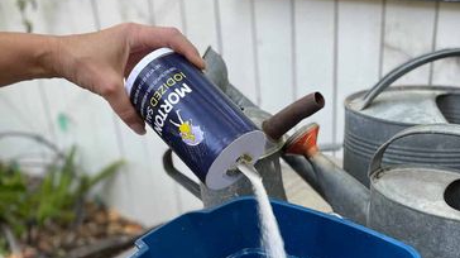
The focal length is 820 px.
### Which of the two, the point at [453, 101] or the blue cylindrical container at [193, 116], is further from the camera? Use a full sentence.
In this photo, of the point at [453, 101] and the blue cylindrical container at [193, 116], the more distant one is the point at [453, 101].

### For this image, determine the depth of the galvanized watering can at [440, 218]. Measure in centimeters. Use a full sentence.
Looking through the camera, the galvanized watering can at [440, 218] is about 89.4 cm away.

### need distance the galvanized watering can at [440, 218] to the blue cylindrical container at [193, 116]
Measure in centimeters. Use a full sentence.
The segment joining the galvanized watering can at [440, 218] and the blue cylindrical container at [193, 116] has a length of 28.6 cm.

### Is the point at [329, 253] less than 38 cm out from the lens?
No

